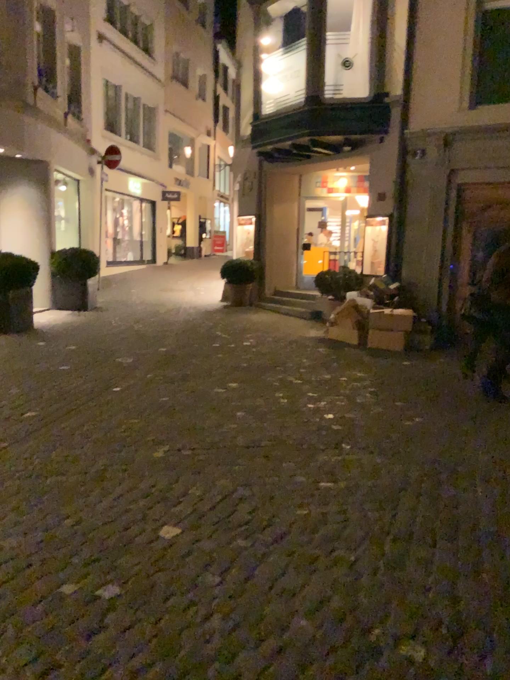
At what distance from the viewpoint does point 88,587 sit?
2240 millimetres

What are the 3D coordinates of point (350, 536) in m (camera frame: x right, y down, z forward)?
(0.47, 0.99, 2.71)

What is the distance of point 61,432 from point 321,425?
1.97 metres

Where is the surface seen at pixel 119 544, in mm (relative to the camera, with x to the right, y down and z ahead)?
(-615, 970, 2561)

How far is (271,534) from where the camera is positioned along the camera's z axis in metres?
2.70

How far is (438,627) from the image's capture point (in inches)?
82.4

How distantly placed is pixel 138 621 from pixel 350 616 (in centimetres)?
79

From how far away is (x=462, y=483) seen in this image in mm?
3430

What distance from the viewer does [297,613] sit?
212 cm

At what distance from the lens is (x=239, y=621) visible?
2.07 meters

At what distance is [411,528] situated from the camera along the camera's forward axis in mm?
2832

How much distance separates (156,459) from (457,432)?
238cm

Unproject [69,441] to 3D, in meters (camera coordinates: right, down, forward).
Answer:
(-1.28, 0.75, 3.87)

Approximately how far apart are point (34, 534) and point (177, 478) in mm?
901

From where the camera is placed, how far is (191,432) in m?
4.13

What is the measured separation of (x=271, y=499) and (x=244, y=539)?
460 millimetres

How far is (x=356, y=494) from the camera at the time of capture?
319 centimetres
